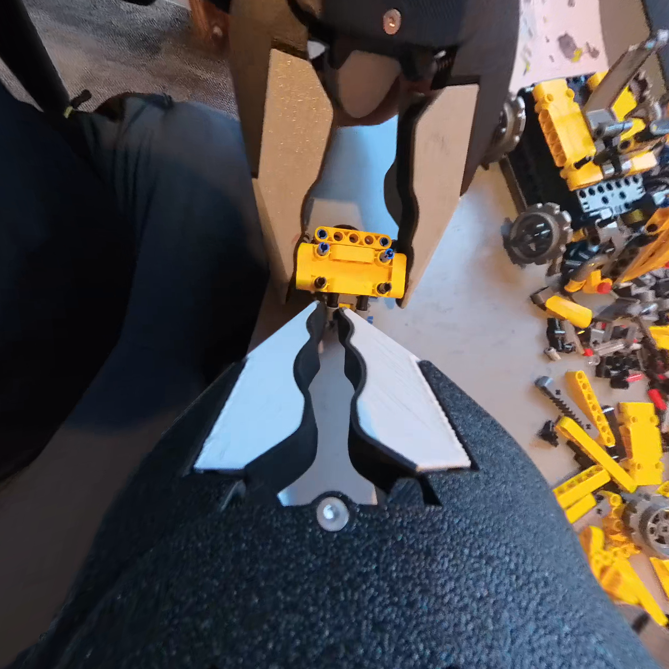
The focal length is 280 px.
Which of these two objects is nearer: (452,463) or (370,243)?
(452,463)

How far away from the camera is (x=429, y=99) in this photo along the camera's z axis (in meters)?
0.11

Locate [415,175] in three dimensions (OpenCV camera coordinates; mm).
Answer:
(35, -69, 122)

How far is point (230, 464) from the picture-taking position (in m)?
0.06

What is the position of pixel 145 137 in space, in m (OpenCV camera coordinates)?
(-0.180, -0.188, 0.268)

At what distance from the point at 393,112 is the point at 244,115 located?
0.291ft

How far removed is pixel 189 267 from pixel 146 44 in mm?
1134

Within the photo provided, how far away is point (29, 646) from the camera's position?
0.19 meters

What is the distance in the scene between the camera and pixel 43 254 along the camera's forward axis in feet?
0.58

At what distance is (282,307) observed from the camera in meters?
0.18

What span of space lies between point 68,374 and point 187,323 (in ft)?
0.29

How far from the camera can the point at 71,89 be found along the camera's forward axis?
32.24 inches

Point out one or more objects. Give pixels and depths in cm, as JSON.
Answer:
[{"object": "assembly", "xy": [349, 269], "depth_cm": 14.4}, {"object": "partly built yellow vehicle", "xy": [593, 155], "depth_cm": 18.2}]

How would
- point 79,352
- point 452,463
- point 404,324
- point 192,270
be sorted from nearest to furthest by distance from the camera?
point 452,463, point 404,324, point 79,352, point 192,270

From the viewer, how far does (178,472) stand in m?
0.06

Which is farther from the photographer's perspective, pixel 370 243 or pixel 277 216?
pixel 370 243

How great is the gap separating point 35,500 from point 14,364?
11.1 centimetres

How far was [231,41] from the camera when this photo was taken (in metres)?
0.09
